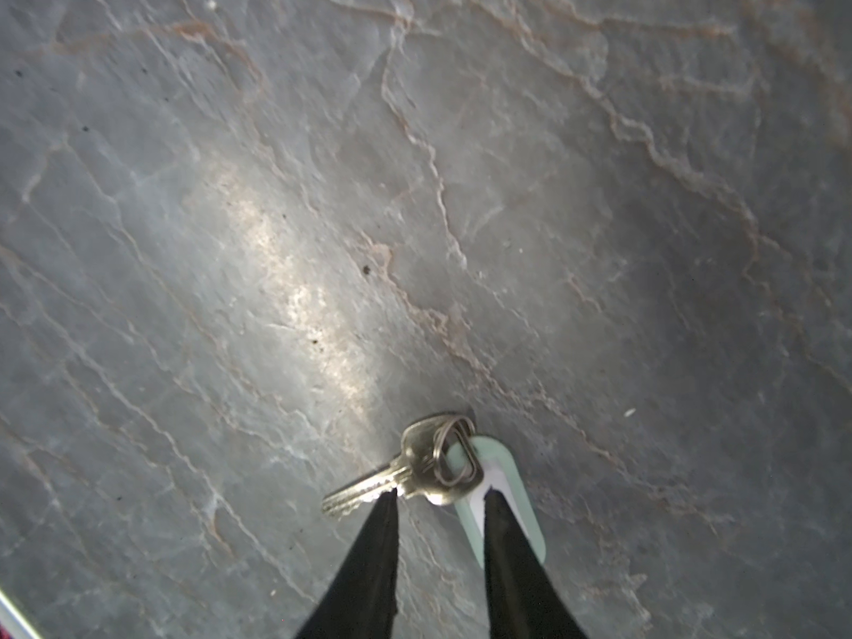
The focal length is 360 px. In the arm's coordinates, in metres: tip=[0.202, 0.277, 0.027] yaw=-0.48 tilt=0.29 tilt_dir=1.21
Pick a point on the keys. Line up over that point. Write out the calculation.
Keys: at (409, 469)
Going straight down, the gripper lands at: (436, 477)
Error right in the image ≈ -0.008 m
Error up in the image ≈ 0.002 m
Image right, in the arm's axes = (cos(yaw), sin(yaw)) = (cos(-0.48), sin(-0.48)) = (0.887, -0.462)
Image up, in the arm's axes = (-sin(yaw), cos(yaw)) = (0.462, 0.887)
Move = error right × image right + error up × image up = -0.008 × (0.887, -0.462) + 0.002 × (0.462, 0.887) = (-0.006, 0.005) m
Goal = tip + move = (0.202, 0.277) + (-0.006, 0.005) = (0.196, 0.282) m
Length of the move = √((-0.006)² + 0.005²) = 0.008 m
Lined up to begin with (within 0.02 m)? 0.008 < 0.02, so yes
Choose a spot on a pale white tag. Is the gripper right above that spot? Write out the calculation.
Pale white tag: at (509, 499)
Going straight down, the gripper lands at: (436, 477)
Error right in the image ≈ 0.023 m
Error up in the image ≈ -0.007 m
Image right, in the arm's axes = (cos(yaw), sin(yaw)) = (cos(-0.48), sin(-0.48)) = (0.887, -0.462)
Image up, in the arm's axes = (-sin(yaw), cos(yaw)) = (0.462, 0.887)
Move = error right × image right + error up × image up = 0.023 × (0.887, -0.462) + (-0.007) × (0.462, 0.887) = (0.017, -0.017) m
Goal = tip + move = (0.202, 0.277) + (0.017, -0.017) = (0.219, 0.260) m
Length of the move = √(0.017² + (-0.017)²) = 0.024 m
Lined up (within 0.02 m)? 0.024 ≥ 0.02, so no
